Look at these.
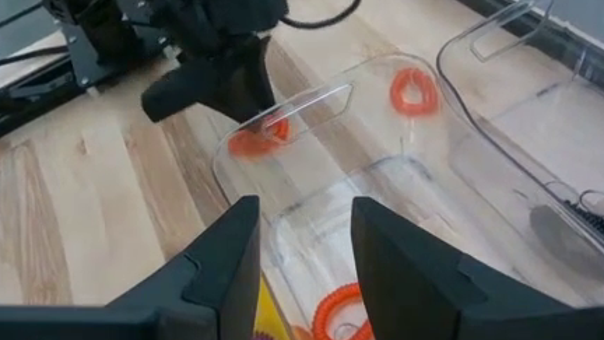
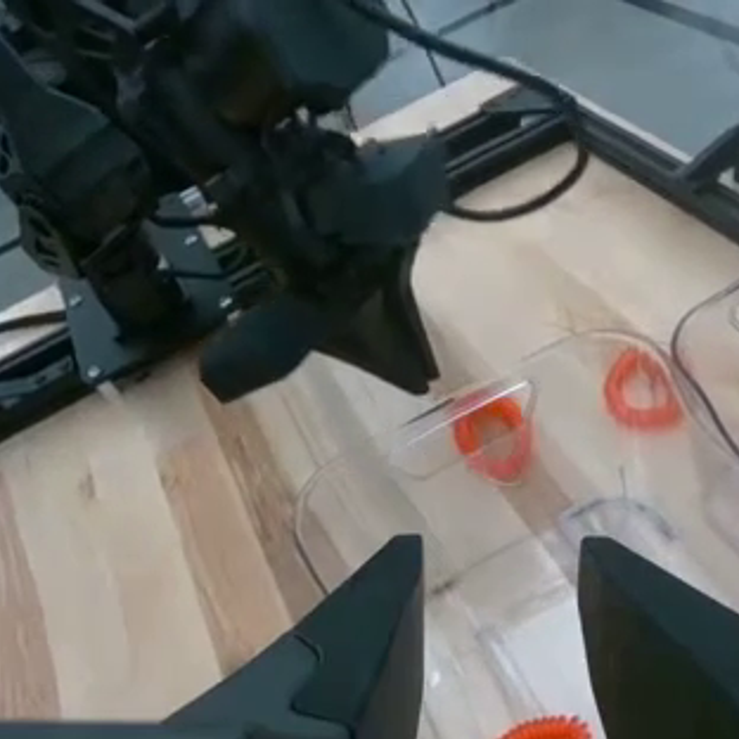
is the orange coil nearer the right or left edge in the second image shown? right
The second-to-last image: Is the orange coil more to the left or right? right
